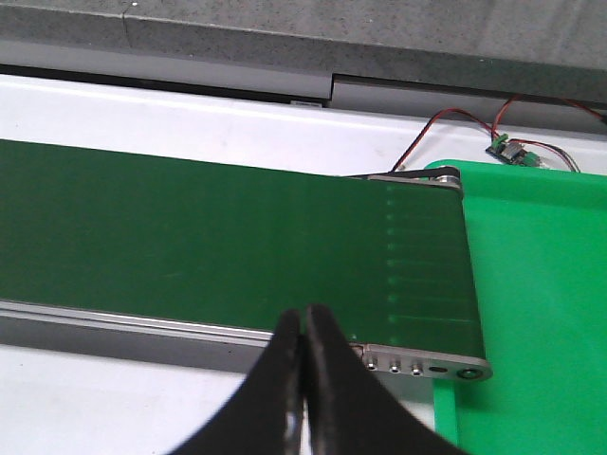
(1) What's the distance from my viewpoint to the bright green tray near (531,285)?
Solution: Approx. 40.1 cm
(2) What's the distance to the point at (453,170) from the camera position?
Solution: Approx. 39.3 cm
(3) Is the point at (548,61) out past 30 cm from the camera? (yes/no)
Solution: Yes
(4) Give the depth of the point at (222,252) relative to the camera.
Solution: Approx. 33.4 cm
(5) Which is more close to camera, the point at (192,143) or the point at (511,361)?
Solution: The point at (511,361)
